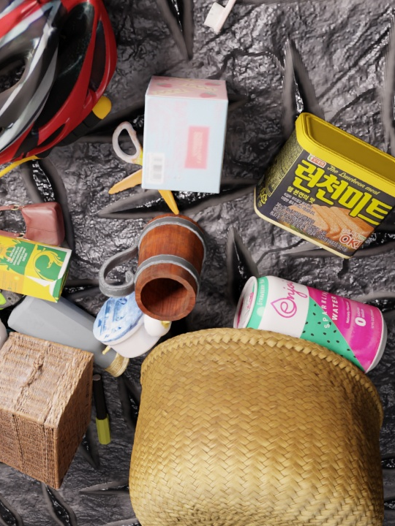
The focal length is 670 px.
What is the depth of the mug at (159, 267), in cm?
76.3
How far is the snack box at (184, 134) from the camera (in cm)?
66.8
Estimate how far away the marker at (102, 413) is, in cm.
97.5
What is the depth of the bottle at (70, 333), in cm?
87.9
